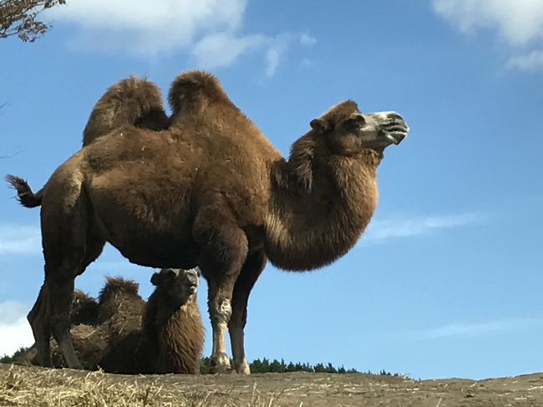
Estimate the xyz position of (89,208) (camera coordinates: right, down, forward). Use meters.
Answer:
(-1.67, 0.05, 9.78)

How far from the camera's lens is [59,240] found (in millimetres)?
9719

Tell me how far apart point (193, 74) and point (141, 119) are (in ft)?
2.23

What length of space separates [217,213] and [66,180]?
64.5 inches

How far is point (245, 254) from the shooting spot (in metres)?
8.96

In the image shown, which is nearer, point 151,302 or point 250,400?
point 250,400

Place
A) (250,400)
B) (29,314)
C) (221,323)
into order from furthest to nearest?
1. (29,314)
2. (221,323)
3. (250,400)

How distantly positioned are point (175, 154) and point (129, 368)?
10.3ft

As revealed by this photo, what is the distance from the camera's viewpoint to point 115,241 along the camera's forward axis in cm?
964

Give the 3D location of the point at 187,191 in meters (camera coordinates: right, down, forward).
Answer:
(-0.73, -0.10, 9.27)

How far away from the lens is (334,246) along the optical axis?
369 inches

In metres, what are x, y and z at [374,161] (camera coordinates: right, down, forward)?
(0.93, -0.38, 9.61)

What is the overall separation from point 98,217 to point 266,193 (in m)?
1.56

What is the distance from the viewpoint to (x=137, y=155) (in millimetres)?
9586

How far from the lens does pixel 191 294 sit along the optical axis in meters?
11.3

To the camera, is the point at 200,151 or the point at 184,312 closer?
the point at 200,151

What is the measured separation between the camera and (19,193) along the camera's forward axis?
11.1 m

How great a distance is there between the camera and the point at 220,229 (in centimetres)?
889

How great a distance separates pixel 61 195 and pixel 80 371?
7.66ft

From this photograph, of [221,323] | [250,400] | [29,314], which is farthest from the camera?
[29,314]

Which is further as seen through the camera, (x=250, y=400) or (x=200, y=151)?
(x=200, y=151)

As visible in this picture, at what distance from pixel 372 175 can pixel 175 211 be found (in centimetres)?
181

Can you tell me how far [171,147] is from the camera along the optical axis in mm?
9547
